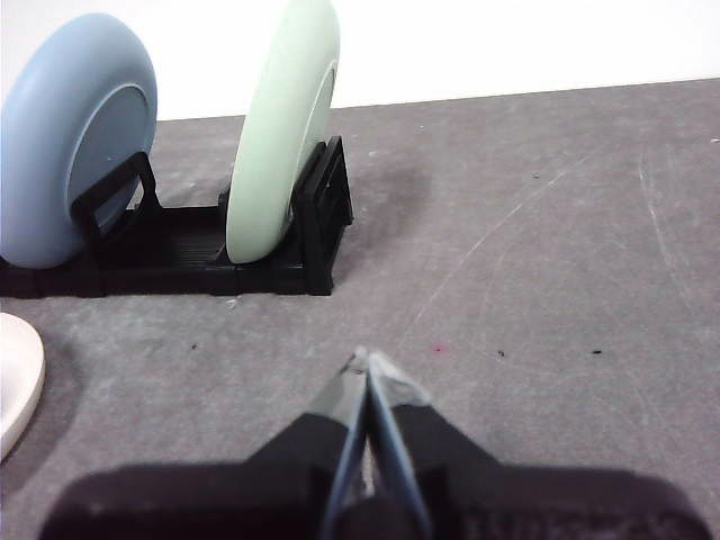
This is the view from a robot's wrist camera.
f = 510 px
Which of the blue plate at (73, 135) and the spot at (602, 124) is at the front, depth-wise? the blue plate at (73, 135)
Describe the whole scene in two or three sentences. A gripper points out over a scuffed grey surface with a few light scratches and small dark specks. Toward the back left, a black rack holds a blue plate and a light green plate upright, and a pale round dish is cut off by the left edge. The right side of the surface is mostly empty, and the background is plain white.
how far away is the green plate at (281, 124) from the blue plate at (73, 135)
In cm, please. ~14.9 cm
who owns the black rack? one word Unknown
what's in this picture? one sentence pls A blue plate and a pale green plate stand in a black rack on a grey surface, with a pale round dish partly visible at the left edge and gripper fingers at the bottom.
